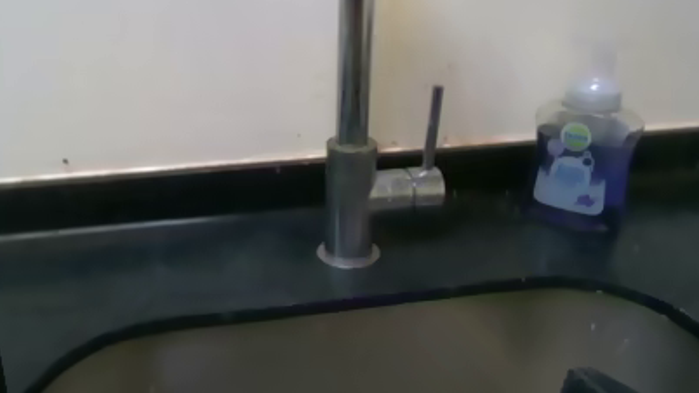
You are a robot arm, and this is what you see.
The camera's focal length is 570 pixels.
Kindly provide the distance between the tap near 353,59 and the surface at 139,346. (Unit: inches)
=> Approx. 8.9 inches
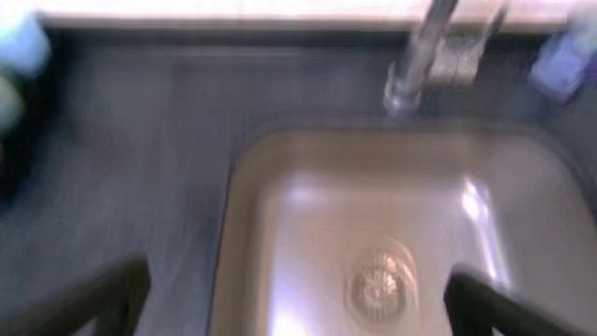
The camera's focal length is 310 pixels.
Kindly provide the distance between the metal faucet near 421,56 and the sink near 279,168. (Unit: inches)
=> Approx. 8.2 inches
